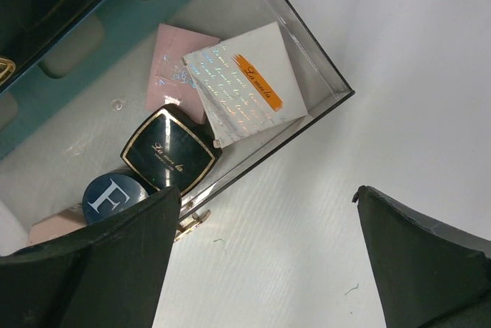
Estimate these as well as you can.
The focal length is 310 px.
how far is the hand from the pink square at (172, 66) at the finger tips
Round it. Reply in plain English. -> From the end effector fingertips to the pink square at (172, 66) it is 16 centimetres.
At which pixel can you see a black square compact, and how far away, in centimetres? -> (169, 157), 25 centimetres
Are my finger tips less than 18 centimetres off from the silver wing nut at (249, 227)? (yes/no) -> No silver wing nut in view, so I can't say.
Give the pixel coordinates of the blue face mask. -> I can't see the blue face mask here.
